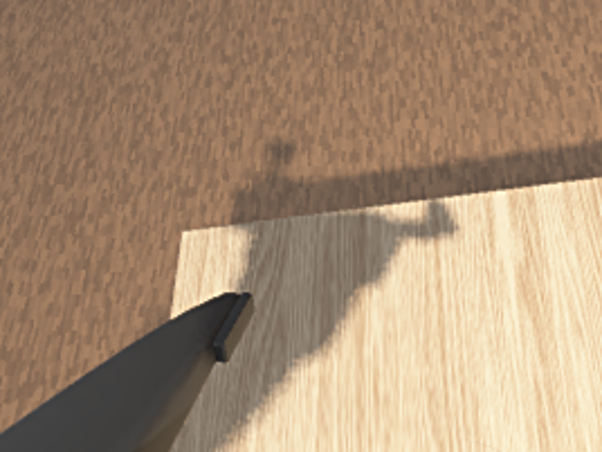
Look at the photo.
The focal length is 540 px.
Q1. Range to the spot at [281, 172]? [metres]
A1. 1.665

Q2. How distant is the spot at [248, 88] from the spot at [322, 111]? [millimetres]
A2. 280

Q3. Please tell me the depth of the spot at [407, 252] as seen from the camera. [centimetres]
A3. 44.6

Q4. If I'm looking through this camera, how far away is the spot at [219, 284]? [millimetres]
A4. 506

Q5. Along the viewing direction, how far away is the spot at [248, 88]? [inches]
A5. 71.7

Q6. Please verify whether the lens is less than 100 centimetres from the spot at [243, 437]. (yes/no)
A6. yes

